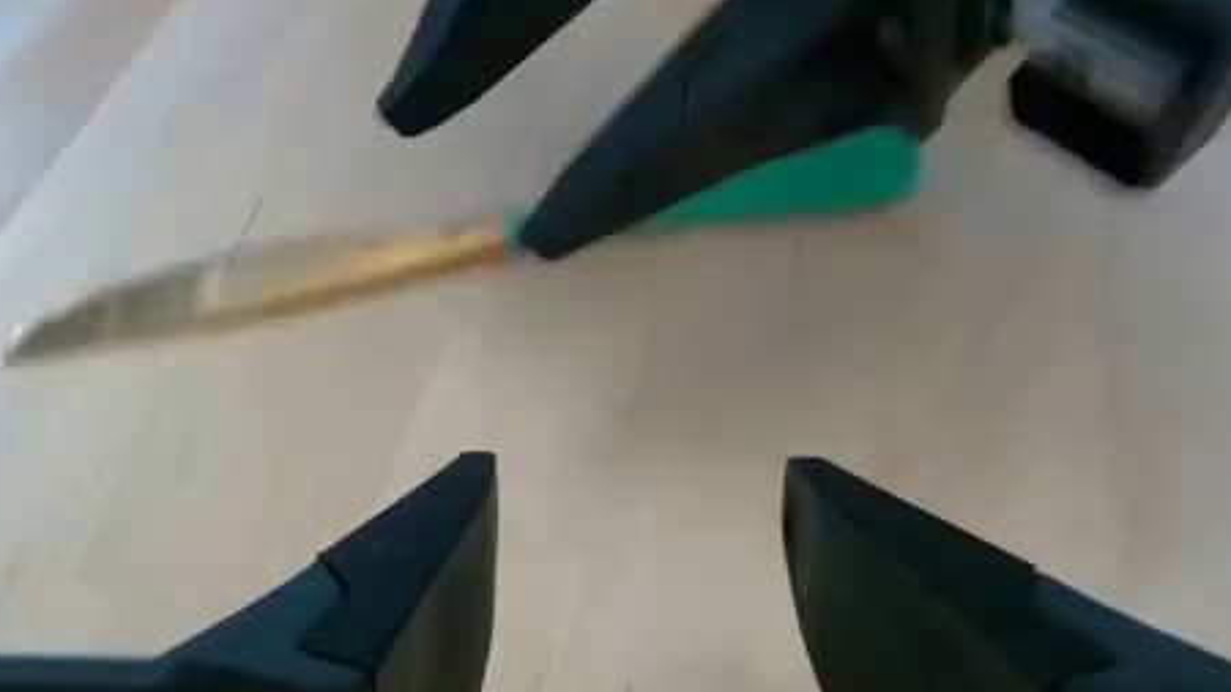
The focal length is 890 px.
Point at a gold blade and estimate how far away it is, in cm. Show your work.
Location: (255, 283)
Edge pixels: (11, 342), (505, 222)
Apparent size = √((505 - 11)² + (342 - 222)²) = 508 px
Physical size ≈ 13.3 cm
Distance = focal length × physical size / apparent size = 890 × 13.3 / 508 = 23.3 cm
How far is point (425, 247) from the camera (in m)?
0.228
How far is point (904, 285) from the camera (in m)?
0.203
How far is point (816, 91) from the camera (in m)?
0.150
